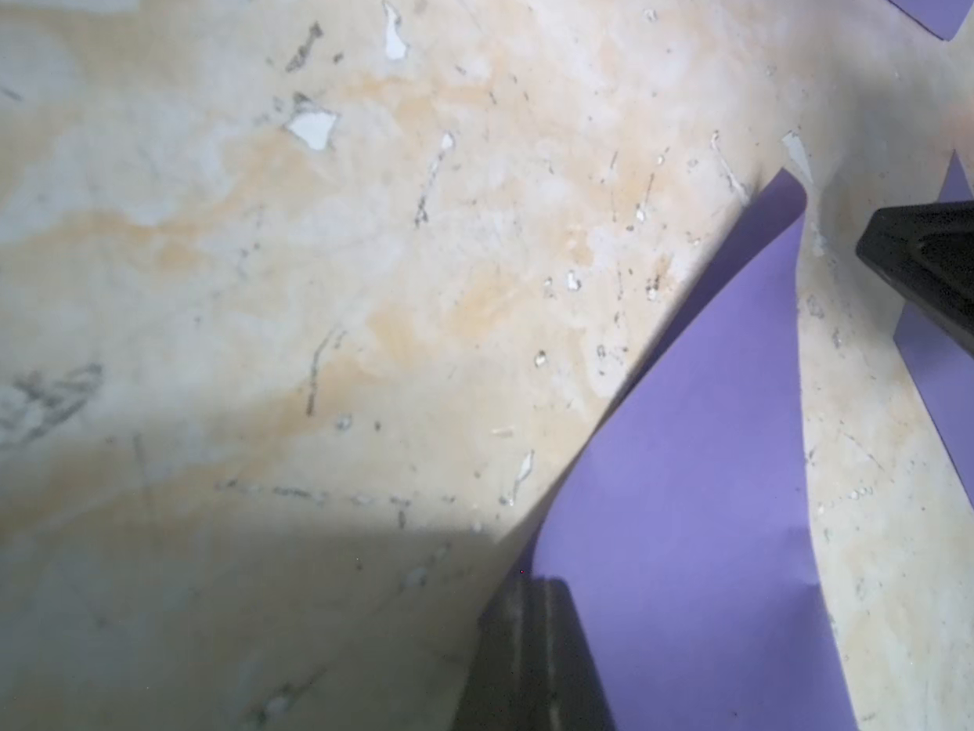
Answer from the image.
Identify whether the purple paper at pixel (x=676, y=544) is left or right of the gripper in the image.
right
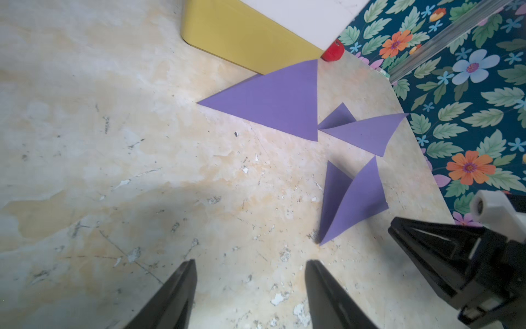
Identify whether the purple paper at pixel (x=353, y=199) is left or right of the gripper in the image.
right
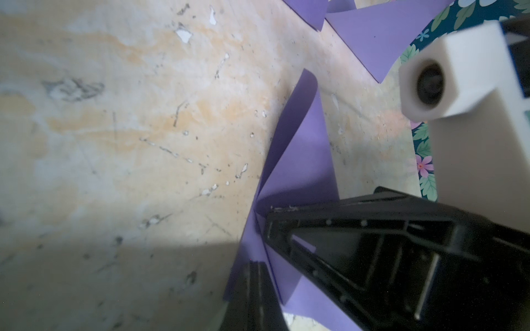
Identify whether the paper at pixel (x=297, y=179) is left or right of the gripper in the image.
right
